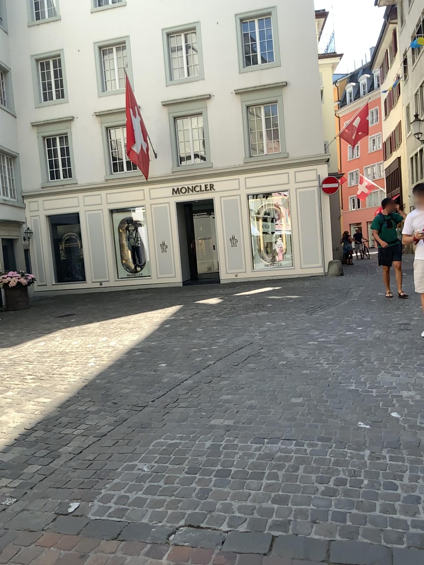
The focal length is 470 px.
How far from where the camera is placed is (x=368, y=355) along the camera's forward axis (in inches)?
189

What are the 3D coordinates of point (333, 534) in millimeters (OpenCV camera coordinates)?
(534, 1122, 2090)

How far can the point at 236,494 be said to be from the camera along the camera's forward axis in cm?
247

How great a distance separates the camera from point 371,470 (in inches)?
103

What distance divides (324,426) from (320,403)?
0.43m

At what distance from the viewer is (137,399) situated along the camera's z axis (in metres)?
4.23

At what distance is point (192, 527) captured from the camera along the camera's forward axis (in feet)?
7.35

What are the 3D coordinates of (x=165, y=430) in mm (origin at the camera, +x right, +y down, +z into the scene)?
(-344, 1090, 3439)

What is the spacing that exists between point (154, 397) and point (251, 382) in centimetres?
91

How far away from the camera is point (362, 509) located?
7.38ft

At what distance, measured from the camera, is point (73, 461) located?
3082mm

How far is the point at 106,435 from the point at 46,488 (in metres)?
0.72

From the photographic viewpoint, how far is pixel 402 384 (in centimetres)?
389

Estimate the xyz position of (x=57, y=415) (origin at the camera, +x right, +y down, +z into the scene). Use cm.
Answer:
(-131, 113, 398)

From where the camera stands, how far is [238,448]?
301cm
